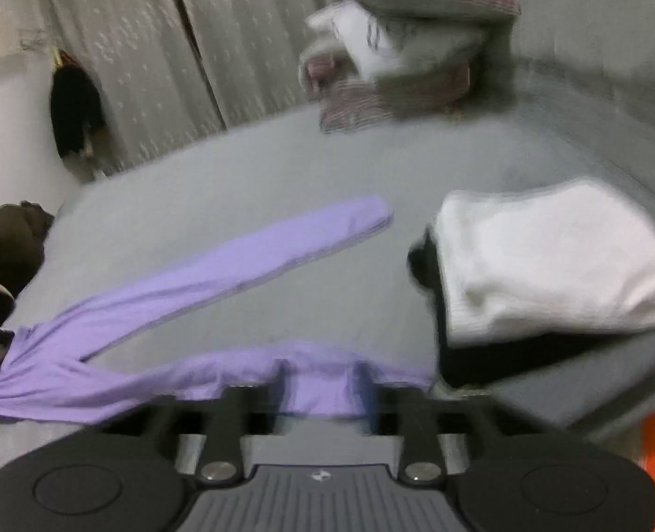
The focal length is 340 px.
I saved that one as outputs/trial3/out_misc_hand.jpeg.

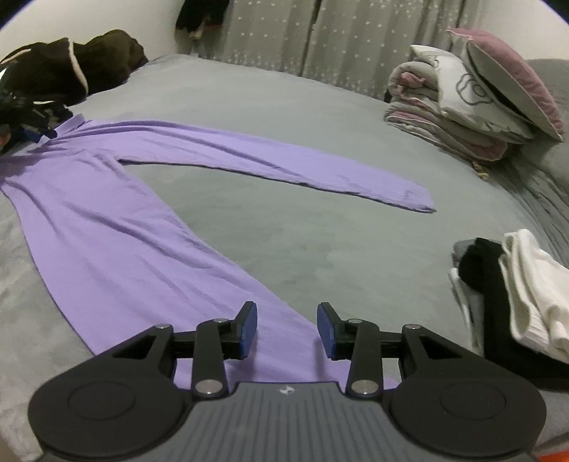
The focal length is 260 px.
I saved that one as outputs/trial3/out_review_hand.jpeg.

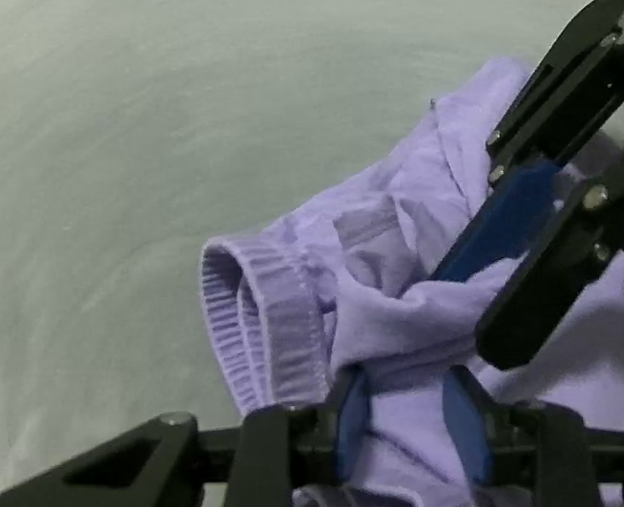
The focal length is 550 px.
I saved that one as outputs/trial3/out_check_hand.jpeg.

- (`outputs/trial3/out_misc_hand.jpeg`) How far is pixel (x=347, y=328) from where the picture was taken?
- Approximately 33.5cm.
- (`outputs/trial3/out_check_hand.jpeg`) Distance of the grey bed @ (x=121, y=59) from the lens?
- Approximately 30.8cm.
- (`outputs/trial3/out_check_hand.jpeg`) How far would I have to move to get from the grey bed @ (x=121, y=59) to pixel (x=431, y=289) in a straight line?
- Approximately 25.0cm.
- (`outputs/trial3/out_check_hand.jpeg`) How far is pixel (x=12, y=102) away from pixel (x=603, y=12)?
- Approximately 31.1cm.
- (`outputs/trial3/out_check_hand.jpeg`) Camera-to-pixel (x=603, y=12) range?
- Approximately 17.5cm.
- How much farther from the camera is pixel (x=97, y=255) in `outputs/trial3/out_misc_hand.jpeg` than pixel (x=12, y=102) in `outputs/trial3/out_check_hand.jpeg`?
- 46.5cm.
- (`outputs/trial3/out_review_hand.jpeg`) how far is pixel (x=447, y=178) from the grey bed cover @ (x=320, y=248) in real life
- Approximately 46.9cm.
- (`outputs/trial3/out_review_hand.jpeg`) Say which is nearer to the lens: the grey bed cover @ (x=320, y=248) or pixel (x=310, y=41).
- The grey bed cover @ (x=320, y=248).
